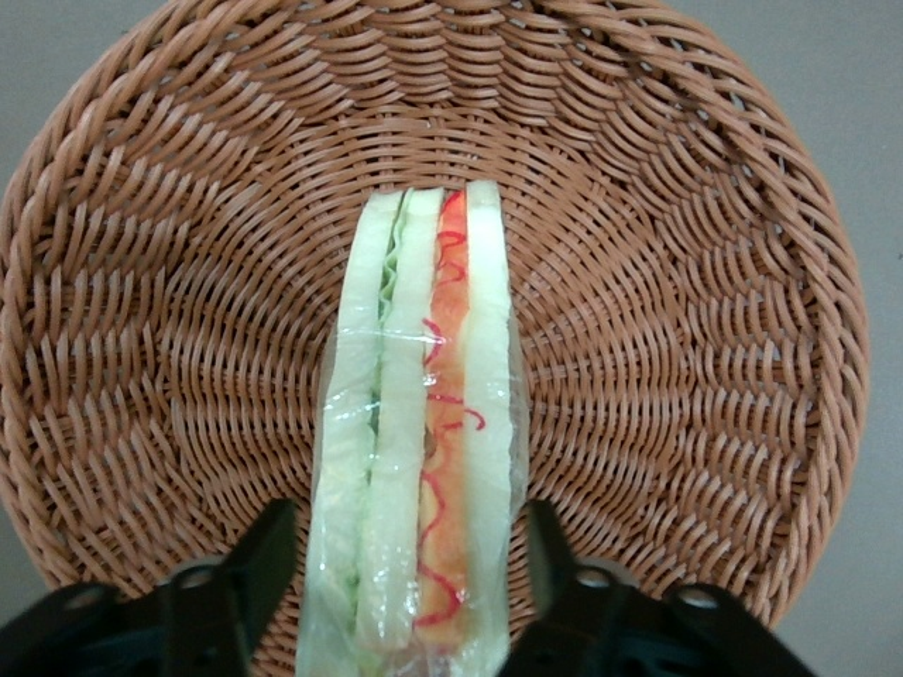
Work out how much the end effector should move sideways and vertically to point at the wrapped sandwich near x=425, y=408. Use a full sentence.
To point right at the wrapped sandwich near x=425, y=408, I need to shift 4 mm to the right and 40 mm up.
